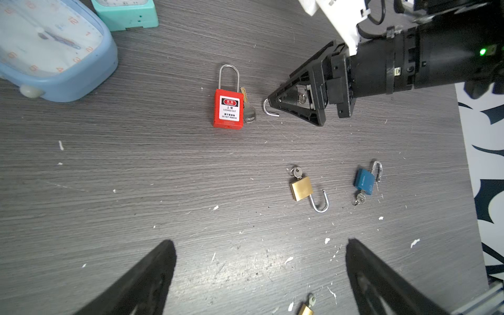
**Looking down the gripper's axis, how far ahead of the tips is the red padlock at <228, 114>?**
Still 6.7 in.

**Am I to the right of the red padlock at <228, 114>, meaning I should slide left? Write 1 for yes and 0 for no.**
1

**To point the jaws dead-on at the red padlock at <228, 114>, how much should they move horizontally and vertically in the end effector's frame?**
Move the gripper 1.5 in to the left and 0.9 in up.

